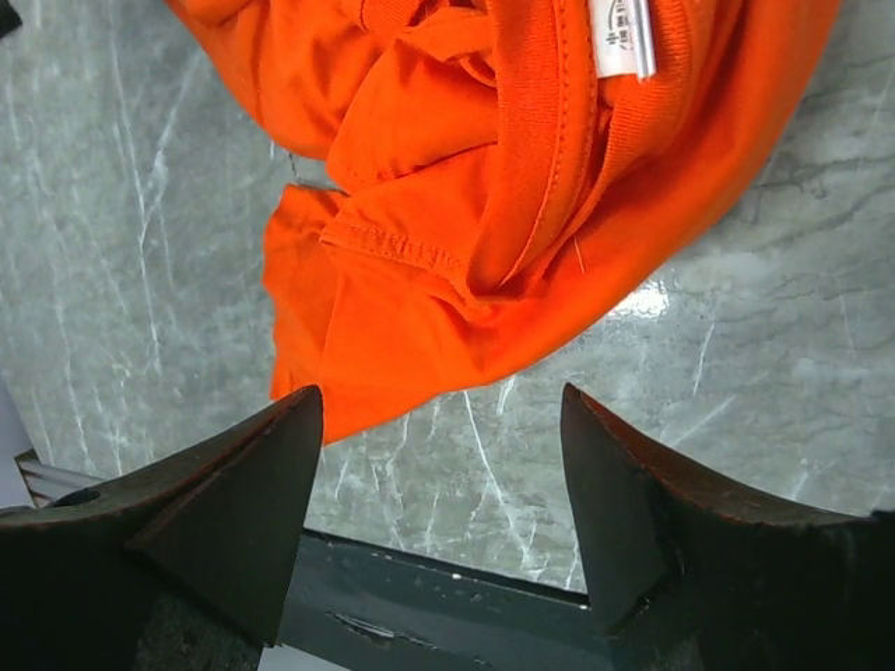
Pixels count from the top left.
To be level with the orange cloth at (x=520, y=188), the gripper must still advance 0.066 meters.
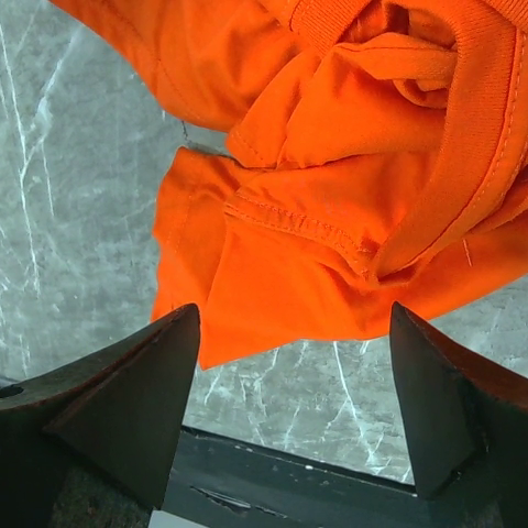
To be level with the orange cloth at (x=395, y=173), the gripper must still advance 0.063 meters.
